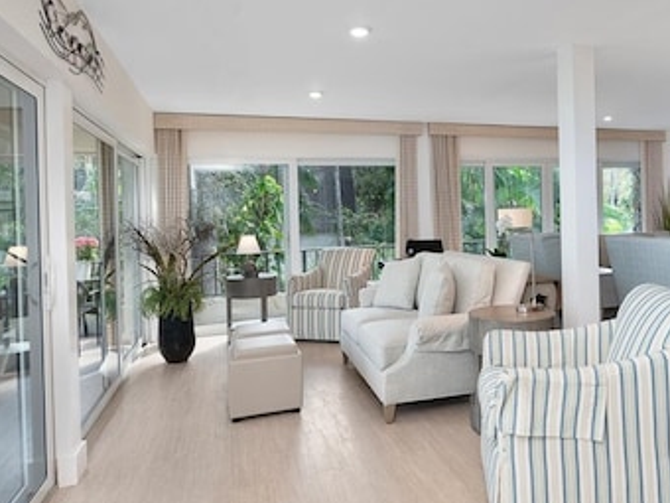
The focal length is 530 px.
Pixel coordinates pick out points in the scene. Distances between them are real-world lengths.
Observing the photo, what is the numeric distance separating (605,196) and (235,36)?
6.06 meters

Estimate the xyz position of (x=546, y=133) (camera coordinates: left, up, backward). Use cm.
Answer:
(-288, 160, -668)

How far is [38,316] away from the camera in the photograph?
8.67 ft

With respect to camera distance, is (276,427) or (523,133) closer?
(276,427)

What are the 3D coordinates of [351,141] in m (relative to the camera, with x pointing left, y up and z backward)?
(-0.24, 1.36, -6.44)

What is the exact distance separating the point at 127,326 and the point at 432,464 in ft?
10.8

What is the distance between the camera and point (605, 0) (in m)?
2.57

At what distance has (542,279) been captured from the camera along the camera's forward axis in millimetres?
5238

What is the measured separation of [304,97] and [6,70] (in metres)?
3.02

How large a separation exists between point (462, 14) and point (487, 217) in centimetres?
430

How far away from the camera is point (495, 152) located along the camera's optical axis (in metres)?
6.79

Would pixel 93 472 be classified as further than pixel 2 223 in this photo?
Yes

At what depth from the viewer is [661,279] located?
3.47m

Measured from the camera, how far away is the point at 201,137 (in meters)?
6.10

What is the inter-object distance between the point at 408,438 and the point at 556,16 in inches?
101

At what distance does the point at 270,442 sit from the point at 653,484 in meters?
1.98

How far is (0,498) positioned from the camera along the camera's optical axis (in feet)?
7.68

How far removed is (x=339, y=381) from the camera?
413 cm

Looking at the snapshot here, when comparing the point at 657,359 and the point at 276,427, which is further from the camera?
the point at 276,427

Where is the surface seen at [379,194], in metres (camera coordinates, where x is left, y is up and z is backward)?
(-0.59, 0.73, -6.57)

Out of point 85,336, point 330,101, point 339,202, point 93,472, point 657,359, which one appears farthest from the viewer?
point 339,202

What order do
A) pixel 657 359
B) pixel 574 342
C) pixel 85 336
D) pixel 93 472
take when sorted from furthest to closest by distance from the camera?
1. pixel 85 336
2. pixel 93 472
3. pixel 574 342
4. pixel 657 359

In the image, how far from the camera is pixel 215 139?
20.1ft
